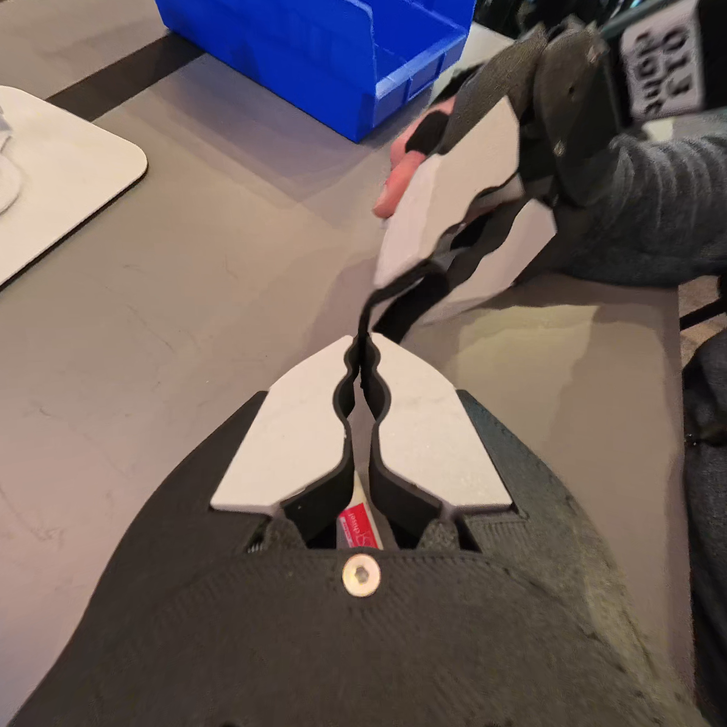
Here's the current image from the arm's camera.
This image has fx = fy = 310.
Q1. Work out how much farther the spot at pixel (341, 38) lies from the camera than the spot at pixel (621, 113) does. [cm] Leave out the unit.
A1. 9.6

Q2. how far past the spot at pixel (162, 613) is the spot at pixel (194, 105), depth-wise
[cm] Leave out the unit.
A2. 25.7

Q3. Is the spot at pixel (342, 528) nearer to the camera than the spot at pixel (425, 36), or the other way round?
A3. spot at pixel (342, 528)

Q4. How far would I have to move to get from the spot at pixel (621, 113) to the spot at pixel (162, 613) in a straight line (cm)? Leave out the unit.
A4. 25.0

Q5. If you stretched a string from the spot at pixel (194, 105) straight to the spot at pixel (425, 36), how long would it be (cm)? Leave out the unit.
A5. 28.5

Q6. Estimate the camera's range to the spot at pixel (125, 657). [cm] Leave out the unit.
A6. 4.4

